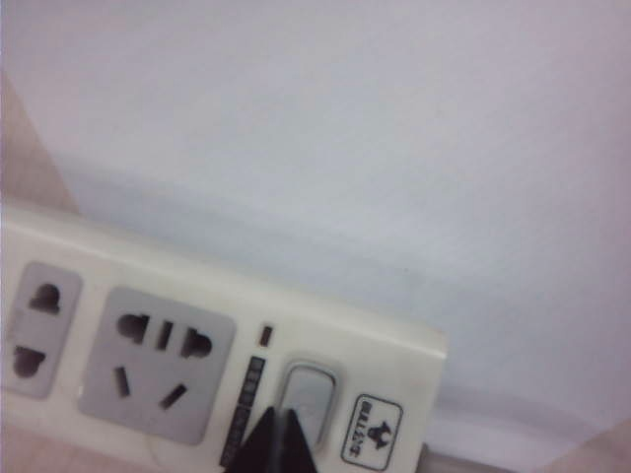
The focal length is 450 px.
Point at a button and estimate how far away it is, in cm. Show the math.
Location: (310, 386)
Edges: (282, 399), (328, 410)
Span in the image = sqrt((328 - 282)**2 + (410 - 399)**2) = 47 px
Physical span ~ 1.2 cm
Distance from the camera = focal length * physical span / span in the image = 450 * 1.2 / 47 = 11.5 cm
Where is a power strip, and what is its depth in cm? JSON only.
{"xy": [148, 354], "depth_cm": 11.5}
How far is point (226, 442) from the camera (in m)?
0.115
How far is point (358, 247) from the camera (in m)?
0.151
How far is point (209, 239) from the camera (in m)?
0.150
